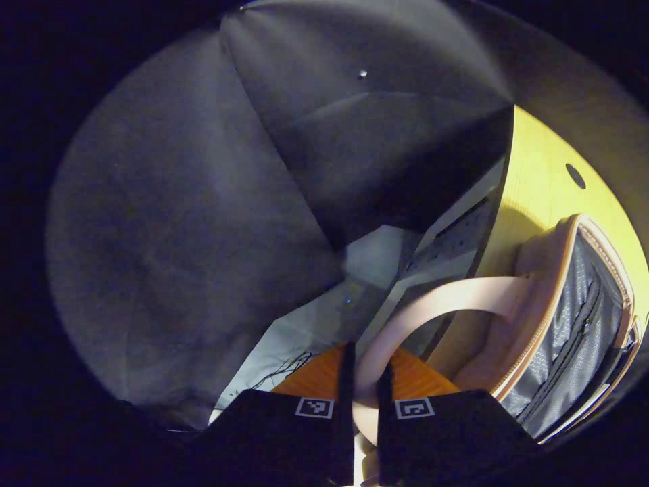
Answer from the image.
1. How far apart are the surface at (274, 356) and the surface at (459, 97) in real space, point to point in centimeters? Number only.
114.0
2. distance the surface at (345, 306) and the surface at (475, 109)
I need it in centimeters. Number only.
88.8
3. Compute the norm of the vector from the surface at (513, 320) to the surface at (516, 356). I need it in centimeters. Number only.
3.1
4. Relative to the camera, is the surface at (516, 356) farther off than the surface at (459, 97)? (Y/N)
N.
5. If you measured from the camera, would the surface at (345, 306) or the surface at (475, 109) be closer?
surface at (475, 109)
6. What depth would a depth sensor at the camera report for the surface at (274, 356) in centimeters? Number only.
83.5
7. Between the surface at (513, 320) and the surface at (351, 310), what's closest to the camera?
surface at (513, 320)
